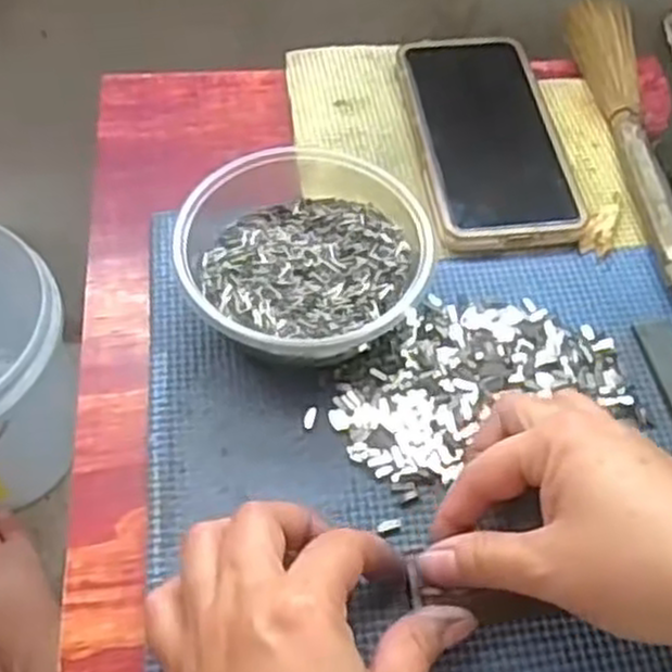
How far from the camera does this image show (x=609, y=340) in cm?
41.0

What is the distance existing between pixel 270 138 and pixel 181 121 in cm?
5.4

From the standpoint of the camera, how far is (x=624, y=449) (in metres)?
0.289

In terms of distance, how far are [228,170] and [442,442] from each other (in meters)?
0.159

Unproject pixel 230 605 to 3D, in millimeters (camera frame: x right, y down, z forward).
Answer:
(-35, 90, 289)

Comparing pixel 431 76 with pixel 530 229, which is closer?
pixel 530 229

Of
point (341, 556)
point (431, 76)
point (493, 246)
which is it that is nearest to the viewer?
point (341, 556)

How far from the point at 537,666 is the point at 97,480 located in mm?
195

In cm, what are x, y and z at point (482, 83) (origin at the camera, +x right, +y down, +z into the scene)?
(8.6, -14.8, 50.2)

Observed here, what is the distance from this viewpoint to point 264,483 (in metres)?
0.368

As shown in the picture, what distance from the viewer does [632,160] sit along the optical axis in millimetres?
468

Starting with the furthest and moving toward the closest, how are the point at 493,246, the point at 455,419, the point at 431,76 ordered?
1. the point at 431,76
2. the point at 493,246
3. the point at 455,419

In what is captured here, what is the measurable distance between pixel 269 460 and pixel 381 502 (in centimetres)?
5.2

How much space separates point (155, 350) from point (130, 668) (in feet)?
0.457

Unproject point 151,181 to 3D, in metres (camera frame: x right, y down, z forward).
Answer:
(-0.103, -0.086, 0.473)

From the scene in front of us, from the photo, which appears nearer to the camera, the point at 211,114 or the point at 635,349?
the point at 635,349

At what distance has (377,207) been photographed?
16.37 inches

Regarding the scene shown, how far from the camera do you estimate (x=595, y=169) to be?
48.0cm

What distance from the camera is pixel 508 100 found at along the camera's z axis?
496 mm

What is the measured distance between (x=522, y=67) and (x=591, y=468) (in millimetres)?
302

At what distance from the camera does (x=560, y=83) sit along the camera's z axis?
0.519 meters

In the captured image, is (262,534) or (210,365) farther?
(210,365)

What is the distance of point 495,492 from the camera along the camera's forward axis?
1.052 ft
